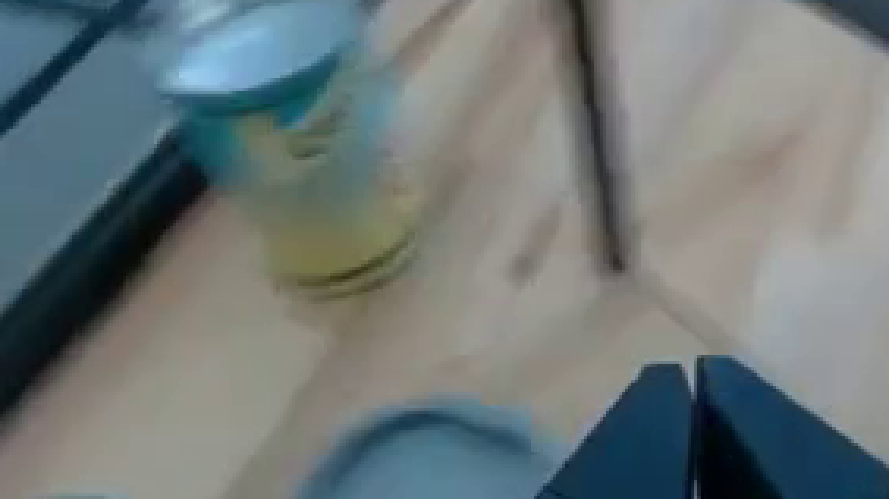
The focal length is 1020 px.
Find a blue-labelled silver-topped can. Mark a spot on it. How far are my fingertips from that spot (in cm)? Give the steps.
Where the fingertips would meet: at (685, 405), depth ≈ 11.0 cm
Blue-labelled silver-topped can: at (271, 76), depth ≈ 30.5 cm
Forward = object depth − fingertip depth = 30.5 − 11.0 = 19.5 cm
Right of the fingertips ≈ -10.6 cm
Down from the fingertips ≈ -6.4 cm
Total distance = √(forward² + right² + down²) = √(19.5² + (-10.6)² + (-6.4)²) = 23.1 cm
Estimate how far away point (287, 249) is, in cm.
35.8
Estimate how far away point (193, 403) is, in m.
0.35
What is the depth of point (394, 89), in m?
0.45
